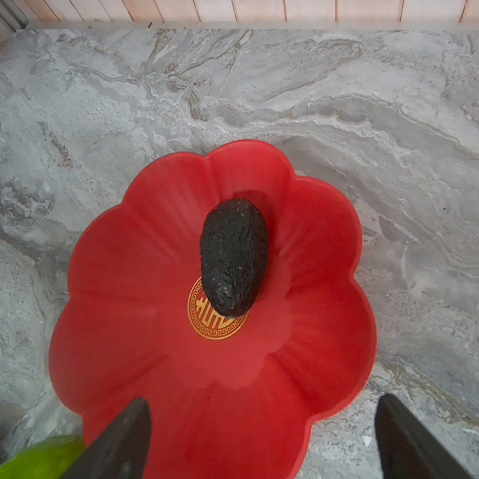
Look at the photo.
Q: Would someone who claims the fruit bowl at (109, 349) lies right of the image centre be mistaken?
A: yes
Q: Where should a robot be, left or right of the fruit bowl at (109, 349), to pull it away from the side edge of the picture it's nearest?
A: right
